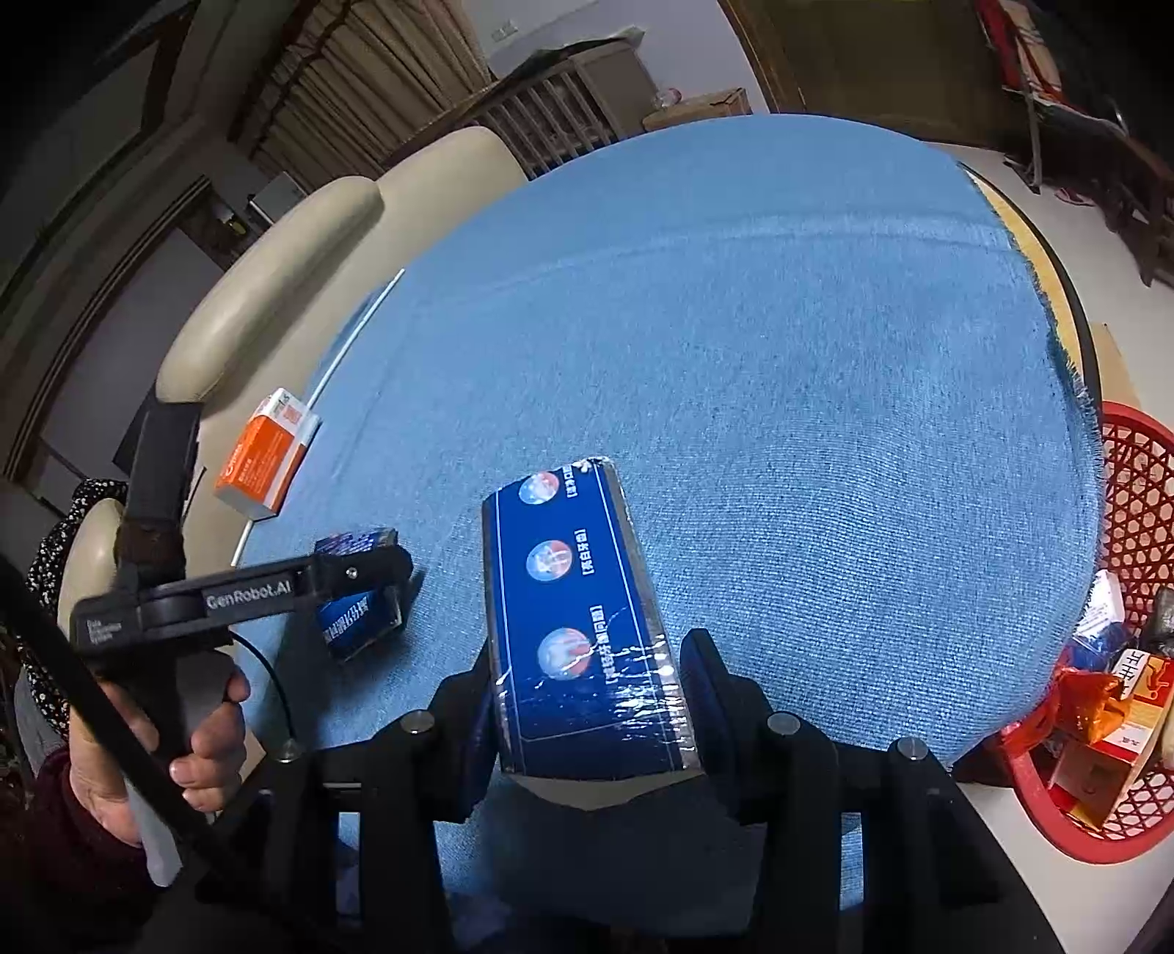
**Question:** what depth is the long dark blue box at
**Answer:** 101 mm

**Question:** Checking: how far is the long dark blue box at (580,624) from the cream sofa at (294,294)?
**Answer:** 734 mm

**Question:** Can you estimate how wide the long dark blue box actually is?
**Answer:** 41 mm

